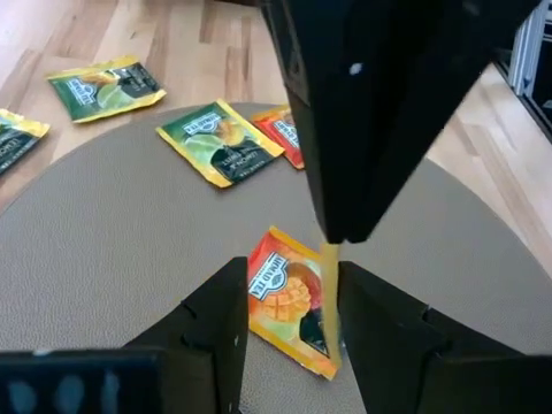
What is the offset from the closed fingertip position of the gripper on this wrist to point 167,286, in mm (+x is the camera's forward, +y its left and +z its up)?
(99, 68, -25)

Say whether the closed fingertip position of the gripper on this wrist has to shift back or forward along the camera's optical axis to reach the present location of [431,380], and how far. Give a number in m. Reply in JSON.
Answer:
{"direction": "back", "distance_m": 0.050}

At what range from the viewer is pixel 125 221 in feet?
0.749

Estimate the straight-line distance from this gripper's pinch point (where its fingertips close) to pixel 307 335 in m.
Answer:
0.110

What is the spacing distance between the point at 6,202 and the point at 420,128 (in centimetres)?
24.3

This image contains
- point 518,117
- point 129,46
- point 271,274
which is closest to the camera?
point 271,274

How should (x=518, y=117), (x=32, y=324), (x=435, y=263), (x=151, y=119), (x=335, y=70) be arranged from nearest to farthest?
(x=335, y=70), (x=32, y=324), (x=435, y=263), (x=151, y=119), (x=518, y=117)

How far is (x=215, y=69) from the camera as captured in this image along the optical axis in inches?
13.61

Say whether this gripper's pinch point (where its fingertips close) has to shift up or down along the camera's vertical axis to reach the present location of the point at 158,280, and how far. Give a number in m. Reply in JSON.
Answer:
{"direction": "down", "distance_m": 0.022}

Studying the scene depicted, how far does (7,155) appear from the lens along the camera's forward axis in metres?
0.237

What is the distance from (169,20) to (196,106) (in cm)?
14.3

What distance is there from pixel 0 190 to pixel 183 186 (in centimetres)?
11.2

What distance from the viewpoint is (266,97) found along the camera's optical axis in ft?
1.101

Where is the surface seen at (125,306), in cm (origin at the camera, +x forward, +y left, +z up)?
(19.7, 8.1, -5.4)

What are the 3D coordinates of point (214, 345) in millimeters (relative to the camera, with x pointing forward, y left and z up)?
(61, 10, -23)

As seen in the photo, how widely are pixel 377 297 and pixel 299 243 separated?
162mm

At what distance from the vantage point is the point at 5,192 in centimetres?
22.4

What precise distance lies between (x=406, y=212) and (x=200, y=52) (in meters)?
0.242

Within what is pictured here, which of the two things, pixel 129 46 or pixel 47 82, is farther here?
pixel 129 46

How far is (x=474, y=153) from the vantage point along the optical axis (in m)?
0.346

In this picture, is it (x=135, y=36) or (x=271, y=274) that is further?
(x=135, y=36)

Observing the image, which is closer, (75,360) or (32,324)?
(75,360)

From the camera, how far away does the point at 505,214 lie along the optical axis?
30.4cm

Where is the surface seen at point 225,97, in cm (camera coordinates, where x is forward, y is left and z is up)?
(32.4, 4.4, 9.6)

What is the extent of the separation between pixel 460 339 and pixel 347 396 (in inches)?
5.88

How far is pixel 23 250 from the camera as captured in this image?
0.669ft

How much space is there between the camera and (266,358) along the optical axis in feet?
0.644
